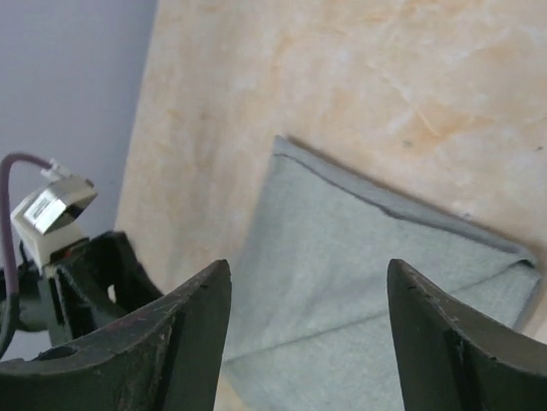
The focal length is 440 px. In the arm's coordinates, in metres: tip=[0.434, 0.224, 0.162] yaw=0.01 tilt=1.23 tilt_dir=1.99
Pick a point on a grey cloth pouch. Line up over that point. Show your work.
Grey cloth pouch: at (309, 367)
Spot straight below the gripper: (497, 275)
Error right in the picture ~ -0.167 m
Error up in the picture ~ -0.070 m
Picture right, in the arm's axes = (cos(yaw), sin(yaw)) = (cos(0.01), sin(0.01)) = (1.000, 0.010)
Picture up, in the arm's axes = (-sin(yaw), cos(yaw)) = (-0.010, 1.000)
Move = error right * picture right + error up * picture up = -0.167 * (1.000, 0.010) + (-0.070) * (-0.010, 1.000) = (-0.166, -0.072) m
Target = tip + move = (0.434, 0.224) + (-0.166, -0.072) = (0.268, 0.152) m
Distance to move = sqrt((-0.166)**2 + (-0.072)**2) = 0.181 m
Lined up already (within 0.02 m)? 0.181 >= 0.02, so no
